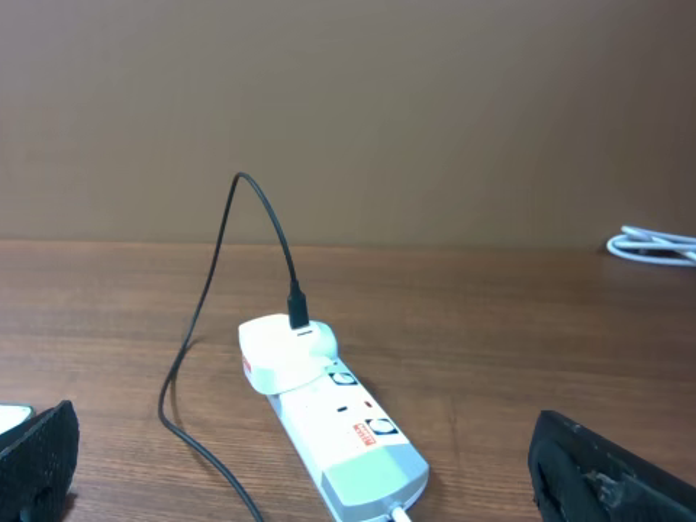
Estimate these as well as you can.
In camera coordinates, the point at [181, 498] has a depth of 287 mm.
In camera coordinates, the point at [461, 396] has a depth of 383 mm.
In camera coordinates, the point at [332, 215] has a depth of 636 mm.
